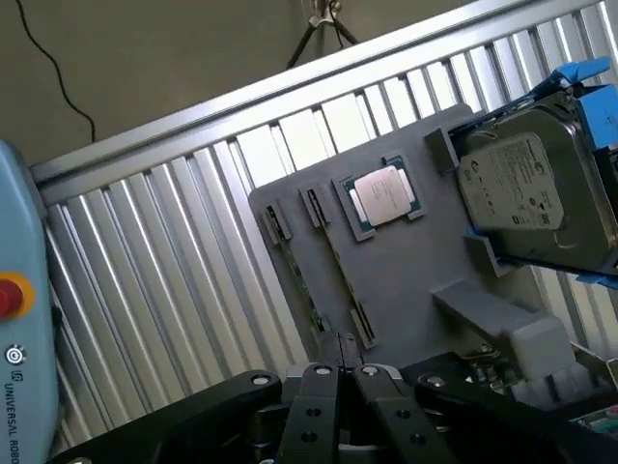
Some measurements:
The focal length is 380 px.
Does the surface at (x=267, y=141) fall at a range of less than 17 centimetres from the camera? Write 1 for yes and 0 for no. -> 0
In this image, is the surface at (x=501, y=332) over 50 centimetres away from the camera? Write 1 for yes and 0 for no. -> 0
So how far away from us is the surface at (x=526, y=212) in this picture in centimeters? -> 24.5
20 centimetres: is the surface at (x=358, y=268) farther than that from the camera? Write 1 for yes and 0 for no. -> 1
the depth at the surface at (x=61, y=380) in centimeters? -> 34.7
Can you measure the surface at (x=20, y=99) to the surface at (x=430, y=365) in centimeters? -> 143.7
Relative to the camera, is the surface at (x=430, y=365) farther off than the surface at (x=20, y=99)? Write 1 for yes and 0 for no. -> 0
